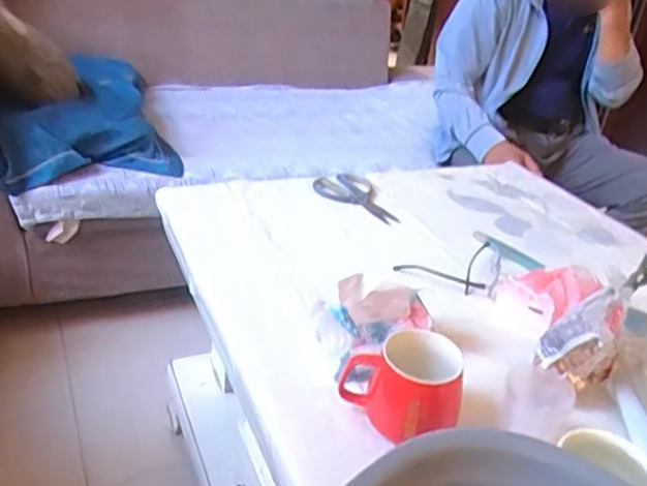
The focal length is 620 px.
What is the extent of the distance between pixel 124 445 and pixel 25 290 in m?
0.415

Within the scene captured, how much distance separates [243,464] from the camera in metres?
1.120

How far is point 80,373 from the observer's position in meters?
1.400

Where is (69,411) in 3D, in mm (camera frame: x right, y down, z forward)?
(-558, 369, 1355)

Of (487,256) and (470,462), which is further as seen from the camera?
(487,256)

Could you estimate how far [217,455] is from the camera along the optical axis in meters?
1.140

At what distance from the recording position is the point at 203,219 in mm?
1053

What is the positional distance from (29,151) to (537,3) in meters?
1.211

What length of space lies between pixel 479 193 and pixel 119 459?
931 millimetres

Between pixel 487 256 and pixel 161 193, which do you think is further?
pixel 161 193

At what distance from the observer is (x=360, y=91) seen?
2.104 meters

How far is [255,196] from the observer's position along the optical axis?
109.5 centimetres

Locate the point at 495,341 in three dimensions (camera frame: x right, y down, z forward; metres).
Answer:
(0.214, 0.123, 0.765)

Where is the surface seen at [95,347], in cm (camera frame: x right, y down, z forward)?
(-53.4, 24.6, 144.4)

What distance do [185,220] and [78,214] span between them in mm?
409

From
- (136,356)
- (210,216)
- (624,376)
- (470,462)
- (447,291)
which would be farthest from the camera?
(136,356)

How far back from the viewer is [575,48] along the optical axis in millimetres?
1561

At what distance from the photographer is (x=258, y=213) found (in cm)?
108.8

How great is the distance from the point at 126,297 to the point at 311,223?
661 mm

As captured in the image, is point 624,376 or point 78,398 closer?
point 624,376

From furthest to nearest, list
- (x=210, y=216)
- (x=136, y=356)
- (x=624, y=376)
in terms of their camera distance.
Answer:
(x=136, y=356) → (x=210, y=216) → (x=624, y=376)

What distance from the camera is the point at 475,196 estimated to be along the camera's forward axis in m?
1.167

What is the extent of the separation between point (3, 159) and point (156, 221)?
343 millimetres
